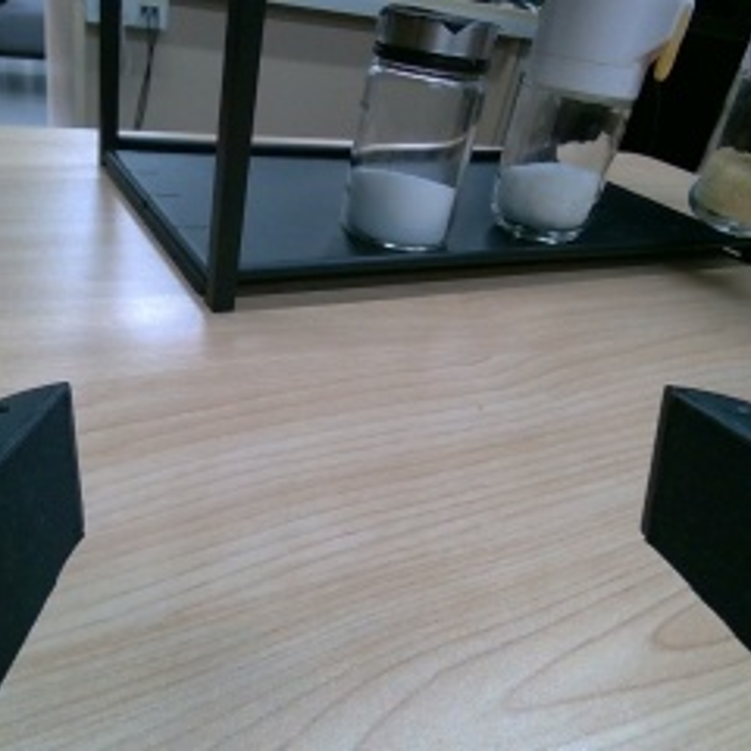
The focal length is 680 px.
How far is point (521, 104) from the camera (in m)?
0.368
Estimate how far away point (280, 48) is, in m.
1.579
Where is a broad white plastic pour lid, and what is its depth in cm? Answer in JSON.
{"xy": [602, 39], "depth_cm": 32.7}
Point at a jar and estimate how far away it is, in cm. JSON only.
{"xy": [424, 101], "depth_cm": 30.8}
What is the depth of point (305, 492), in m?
0.197
